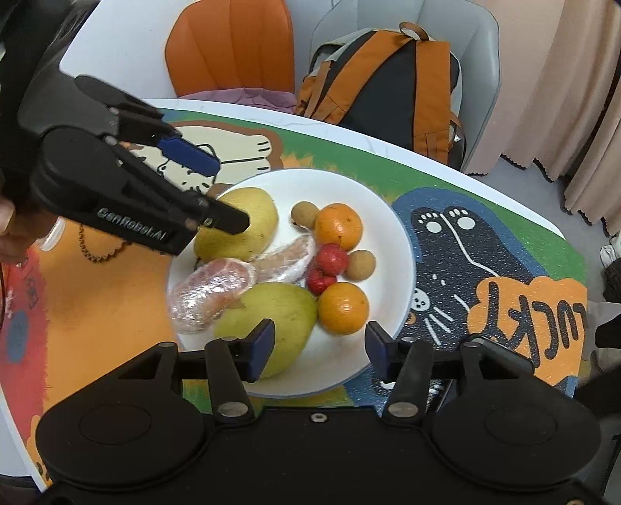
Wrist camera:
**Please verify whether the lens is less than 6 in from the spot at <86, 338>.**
no

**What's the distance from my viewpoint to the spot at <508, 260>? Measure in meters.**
That's 0.251 m.

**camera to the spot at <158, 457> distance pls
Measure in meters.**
Somewhere near 0.037 m.

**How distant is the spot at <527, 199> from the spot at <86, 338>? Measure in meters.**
They're about 1.671 m apart.

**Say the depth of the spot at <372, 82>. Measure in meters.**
About 0.495 m from the camera.

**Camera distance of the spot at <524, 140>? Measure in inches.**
I'd say 42.7 in.

